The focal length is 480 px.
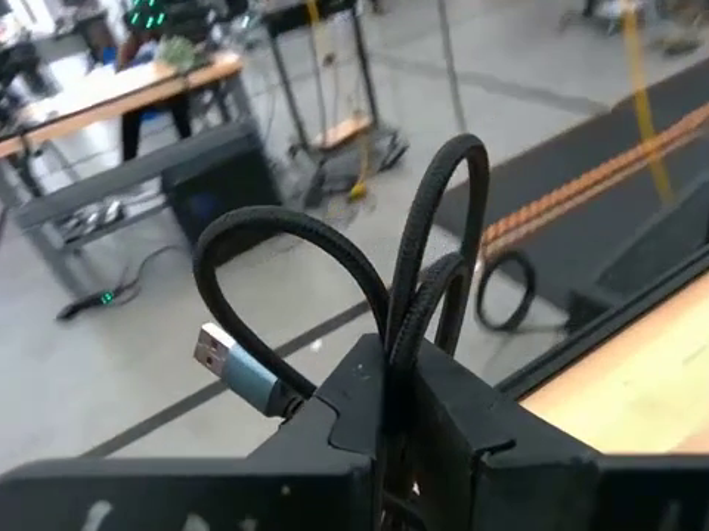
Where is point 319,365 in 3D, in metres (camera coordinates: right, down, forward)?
(-0.128, 0.366, 1.756)

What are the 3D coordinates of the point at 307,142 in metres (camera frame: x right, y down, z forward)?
(-0.296, -0.781, 3.038)

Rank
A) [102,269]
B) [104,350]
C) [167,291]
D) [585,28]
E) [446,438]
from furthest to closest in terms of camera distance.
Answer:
1. [585,28]
2. [102,269]
3. [167,291]
4. [104,350]
5. [446,438]

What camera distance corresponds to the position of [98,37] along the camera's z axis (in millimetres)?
2726

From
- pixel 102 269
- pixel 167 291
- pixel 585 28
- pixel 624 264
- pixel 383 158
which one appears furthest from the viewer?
pixel 585 28

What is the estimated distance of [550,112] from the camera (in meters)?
2.970

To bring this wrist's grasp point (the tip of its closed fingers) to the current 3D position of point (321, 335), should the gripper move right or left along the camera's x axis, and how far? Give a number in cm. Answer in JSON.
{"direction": "left", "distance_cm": 14.1}

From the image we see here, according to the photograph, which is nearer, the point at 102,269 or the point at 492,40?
the point at 102,269

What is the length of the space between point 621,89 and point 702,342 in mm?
3092

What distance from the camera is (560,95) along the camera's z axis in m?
3.140

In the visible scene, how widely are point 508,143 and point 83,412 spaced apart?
2.477 m

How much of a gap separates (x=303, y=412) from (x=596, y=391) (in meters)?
0.480

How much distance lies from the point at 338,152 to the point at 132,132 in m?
1.221

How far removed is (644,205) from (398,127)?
1.749 m

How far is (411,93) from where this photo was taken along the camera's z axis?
378.3 cm

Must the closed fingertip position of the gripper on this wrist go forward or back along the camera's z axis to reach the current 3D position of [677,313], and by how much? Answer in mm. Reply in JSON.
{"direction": "forward", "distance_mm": 409}

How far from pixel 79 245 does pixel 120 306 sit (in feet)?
1.642

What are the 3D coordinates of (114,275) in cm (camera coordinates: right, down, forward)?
(-127.6, 5.1, 253.3)

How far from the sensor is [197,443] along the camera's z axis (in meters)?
1.544

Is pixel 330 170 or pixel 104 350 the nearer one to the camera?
pixel 104 350

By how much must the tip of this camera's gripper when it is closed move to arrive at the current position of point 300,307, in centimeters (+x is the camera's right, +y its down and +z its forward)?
(-24.0, 15.9, 192.6)

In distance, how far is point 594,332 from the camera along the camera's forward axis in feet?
1.653

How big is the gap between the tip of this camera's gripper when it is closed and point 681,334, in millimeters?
514

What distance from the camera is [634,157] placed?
92.10 inches

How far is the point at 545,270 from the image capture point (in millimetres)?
1846

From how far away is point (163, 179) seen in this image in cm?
220.6

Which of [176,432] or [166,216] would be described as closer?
[176,432]
